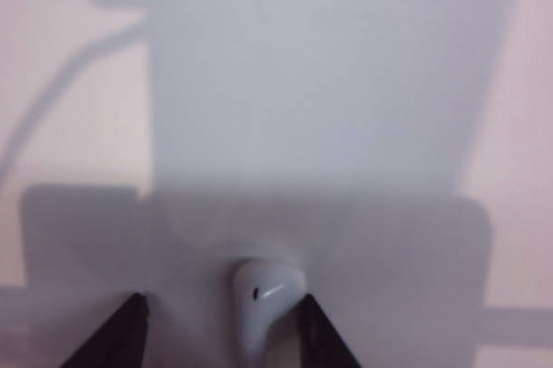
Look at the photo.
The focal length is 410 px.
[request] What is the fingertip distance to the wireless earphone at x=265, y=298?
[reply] 0.009 metres.
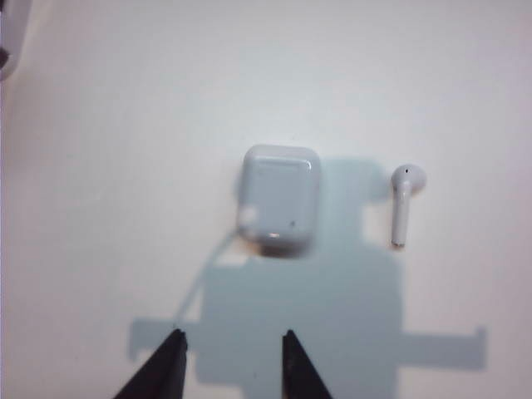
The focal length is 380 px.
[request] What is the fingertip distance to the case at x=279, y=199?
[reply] 0.114 metres.
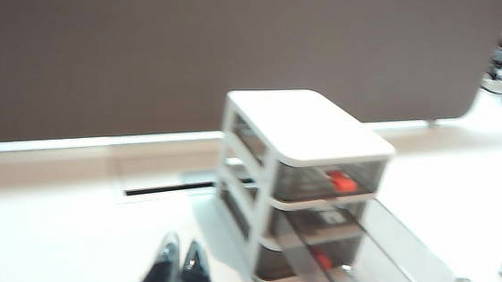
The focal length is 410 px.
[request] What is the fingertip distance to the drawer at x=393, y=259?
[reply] 0.393 metres.
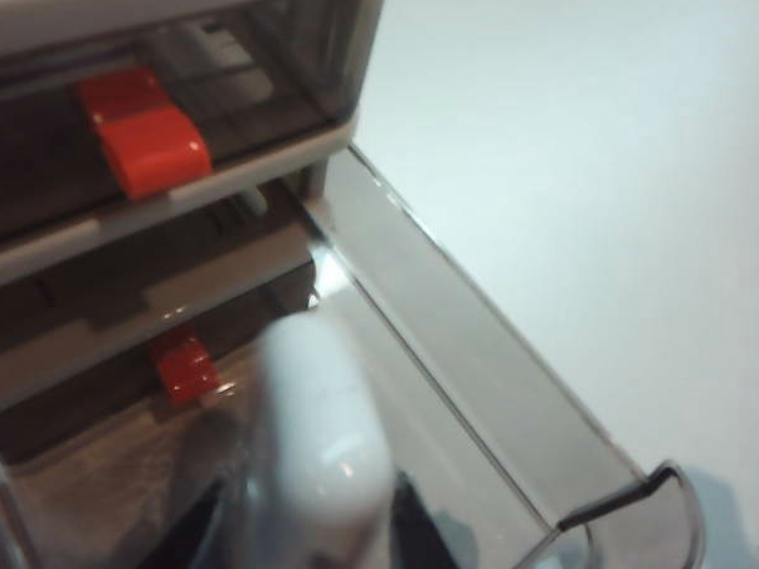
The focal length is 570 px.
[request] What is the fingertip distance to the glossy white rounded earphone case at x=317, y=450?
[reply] 0.015 metres.
